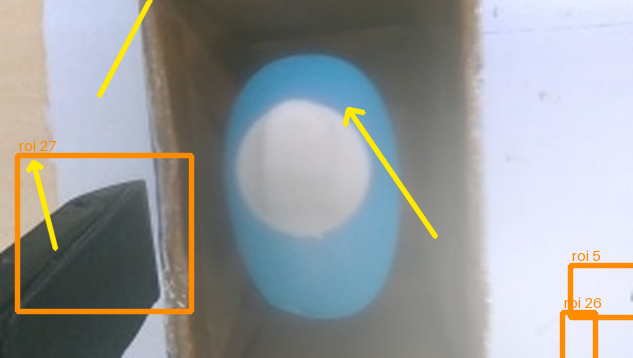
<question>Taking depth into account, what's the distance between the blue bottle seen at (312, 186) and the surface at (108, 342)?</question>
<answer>About 5.7 centimeters, straight-line.</answer>
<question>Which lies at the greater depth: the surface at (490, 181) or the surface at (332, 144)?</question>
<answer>the surface at (490, 181)</answer>
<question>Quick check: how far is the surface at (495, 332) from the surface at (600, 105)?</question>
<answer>I get 14.9 centimeters.</answer>
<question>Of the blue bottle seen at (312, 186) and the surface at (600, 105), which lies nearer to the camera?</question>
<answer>The blue bottle seen at (312, 186) is closest.</answer>
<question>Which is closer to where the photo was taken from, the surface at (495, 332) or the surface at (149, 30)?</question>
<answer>The surface at (149, 30) is closer.</answer>
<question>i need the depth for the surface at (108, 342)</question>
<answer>8.3 centimeters from the camera.</answer>
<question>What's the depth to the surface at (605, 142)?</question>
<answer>30.5 centimeters.</answer>
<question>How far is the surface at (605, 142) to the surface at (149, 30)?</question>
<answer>My estimate is 26.7 centimeters.</answer>
